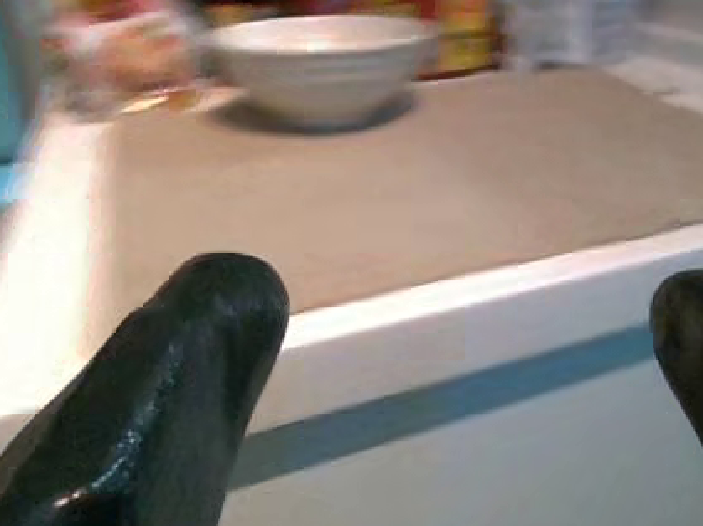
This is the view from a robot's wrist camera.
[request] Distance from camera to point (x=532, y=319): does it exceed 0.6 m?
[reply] No
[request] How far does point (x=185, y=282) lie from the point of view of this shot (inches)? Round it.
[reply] It's roughly 3 in from the lens.
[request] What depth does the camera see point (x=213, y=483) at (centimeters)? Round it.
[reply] Estimated at 8 cm.
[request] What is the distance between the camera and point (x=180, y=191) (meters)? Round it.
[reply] Approximately 0.40 m.
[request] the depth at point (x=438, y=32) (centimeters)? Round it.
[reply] Somewhere near 58 cm.
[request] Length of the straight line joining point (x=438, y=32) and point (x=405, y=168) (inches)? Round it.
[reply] About 9 in apart.
